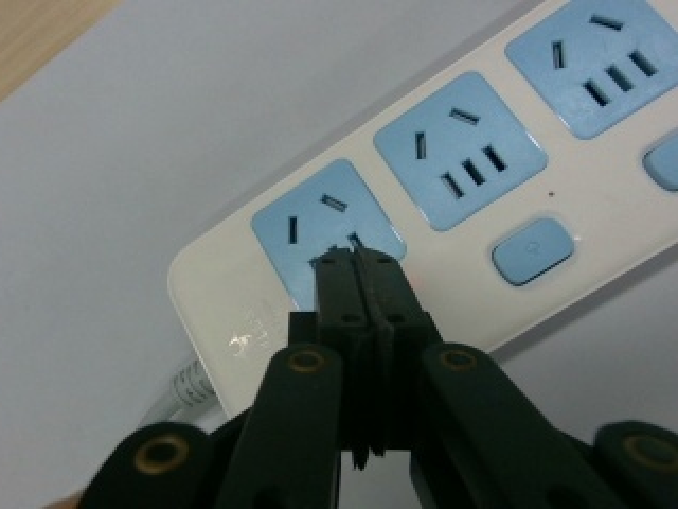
What is the depth value of the spot at (176,81) in centimetres? Tell me briefly. Answer: About 18.5 cm.
What is the depth value of the spot at (327,189) in centimetres? Tell me briefly. Answer: About 13.0 cm.
What is the depth value of the spot at (494,380) in centimetres? Tell me briefly. Answer: About 6.7 cm.
What is the depth value of the spot at (395,488) in centimetres? Tell me briefly. Answer: About 14.0 cm.
What is the depth value of the spot at (92,272) in centimetres? Tell me briefly. Answer: About 17.7 cm.
What is the depth value of the spot at (113,141) in centimetres? Tell me briefly. Answer: About 18.6 cm.
what is distance of the spot at (37,408) to the camera
Answer in centimetres. Tell me briefly. Answer: 17.1 cm or so.
How much distance lies between the spot at (37,408) and the spot at (327,189), point to point in centimetres? Tell me briefly. Answer: Best guess: 14.5 cm.
